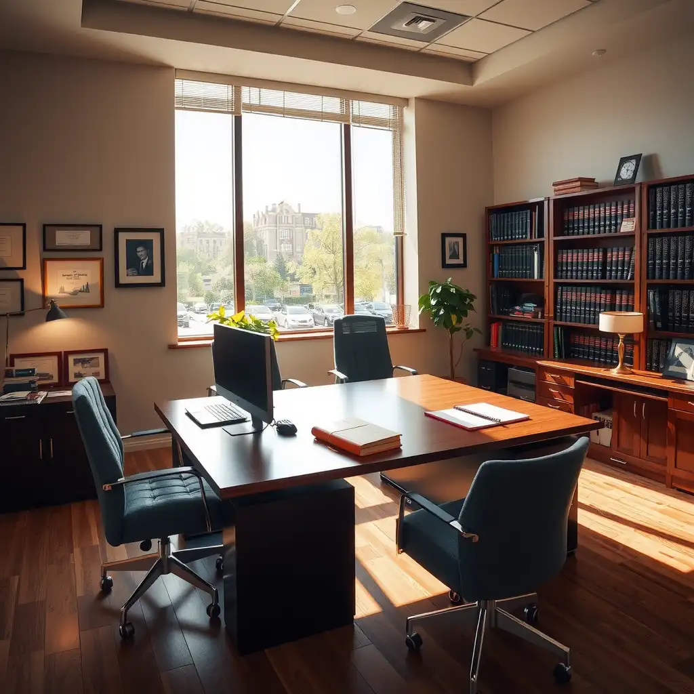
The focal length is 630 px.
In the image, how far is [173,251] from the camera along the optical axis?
5090 mm

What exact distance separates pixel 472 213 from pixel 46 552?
480cm

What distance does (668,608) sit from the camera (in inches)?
106

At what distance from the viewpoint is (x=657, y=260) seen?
4449 mm

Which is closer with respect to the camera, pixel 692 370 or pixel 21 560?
pixel 21 560

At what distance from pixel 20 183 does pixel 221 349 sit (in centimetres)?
251

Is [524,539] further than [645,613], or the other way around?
[645,613]

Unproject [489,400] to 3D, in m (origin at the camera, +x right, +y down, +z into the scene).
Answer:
(0.79, 0.29, 3.48)

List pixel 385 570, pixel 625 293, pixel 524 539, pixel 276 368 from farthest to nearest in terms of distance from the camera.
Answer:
1. pixel 625 293
2. pixel 276 368
3. pixel 385 570
4. pixel 524 539

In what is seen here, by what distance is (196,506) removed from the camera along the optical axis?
2.62m

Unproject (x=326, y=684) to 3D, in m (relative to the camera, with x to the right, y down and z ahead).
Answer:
(-0.07, 1.18, 2.21)

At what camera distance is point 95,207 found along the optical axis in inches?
189

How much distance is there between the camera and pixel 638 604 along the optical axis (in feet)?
8.98

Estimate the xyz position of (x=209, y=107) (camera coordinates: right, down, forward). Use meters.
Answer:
(-1.15, -2.00, 5.25)

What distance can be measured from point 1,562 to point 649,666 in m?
2.99

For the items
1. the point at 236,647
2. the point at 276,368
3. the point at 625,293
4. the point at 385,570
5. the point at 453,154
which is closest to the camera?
the point at 236,647

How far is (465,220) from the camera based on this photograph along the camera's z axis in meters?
6.28

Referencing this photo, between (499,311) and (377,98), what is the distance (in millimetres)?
2340

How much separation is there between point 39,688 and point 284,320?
3.88 m

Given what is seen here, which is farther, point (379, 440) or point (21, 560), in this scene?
point (21, 560)

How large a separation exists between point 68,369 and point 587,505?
380 centimetres

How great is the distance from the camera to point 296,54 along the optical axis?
4832 millimetres

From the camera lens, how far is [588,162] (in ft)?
17.3
